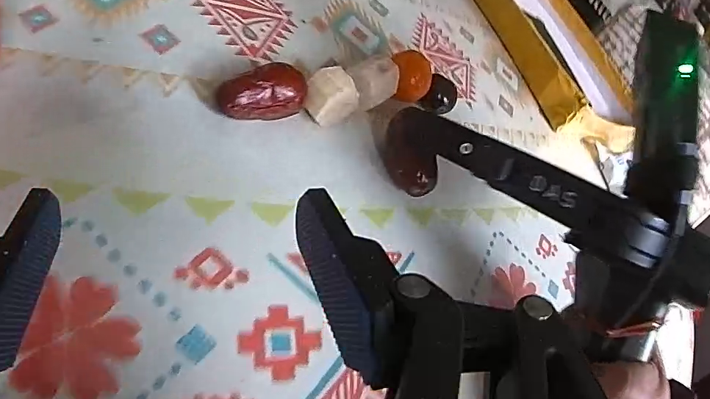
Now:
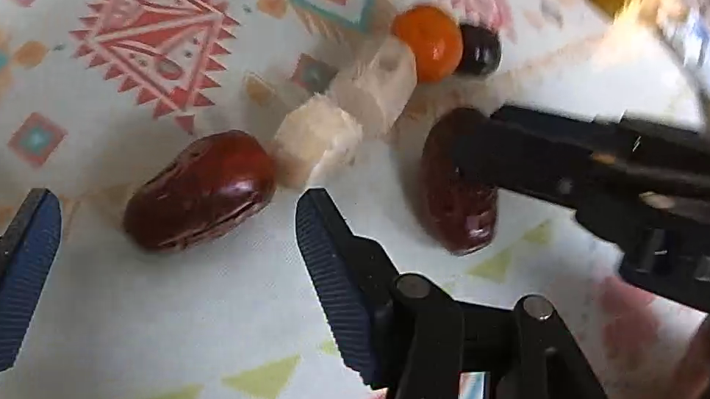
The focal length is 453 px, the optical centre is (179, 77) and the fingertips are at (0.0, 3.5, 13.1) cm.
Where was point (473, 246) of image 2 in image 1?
[414, 190]
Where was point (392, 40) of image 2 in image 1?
[388, 60]
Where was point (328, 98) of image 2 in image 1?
[343, 70]
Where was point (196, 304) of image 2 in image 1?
[244, 154]
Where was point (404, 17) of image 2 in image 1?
[400, 54]
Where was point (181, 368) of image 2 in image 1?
[225, 187]
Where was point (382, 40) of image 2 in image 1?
[382, 58]
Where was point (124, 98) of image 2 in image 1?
[219, 38]
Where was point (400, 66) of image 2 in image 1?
[389, 72]
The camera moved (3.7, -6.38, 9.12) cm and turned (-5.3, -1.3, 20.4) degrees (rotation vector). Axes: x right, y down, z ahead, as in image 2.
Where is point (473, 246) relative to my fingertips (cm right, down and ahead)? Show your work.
Match in image 1: (414, 190)
Lens distortion: too large to triangulate
Depth by eye: about 11.8 cm
Right of the camera: about 9.7 cm
Down from the camera: about 5.5 cm
Offset = (right, down, depth) - fingertips = (9.7, 5.5, 11.8) - (0.0, 3.5, 13.1) = (9.7, 2.0, -1.3) cm
Between the fingers? no
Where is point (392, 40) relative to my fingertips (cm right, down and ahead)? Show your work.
Match in image 1: (388, 60)
Lens distortion: too large to triangulate
Depth by eye: about 15.2 cm
Right of the camera: about 7.8 cm
Down from the camera: about -1.4 cm
Offset = (right, down, depth) - fingertips = (7.8, -1.4, 15.2) - (0.0, 3.5, 13.1) = (7.8, -4.9, 2.1) cm
Between the fingers? no
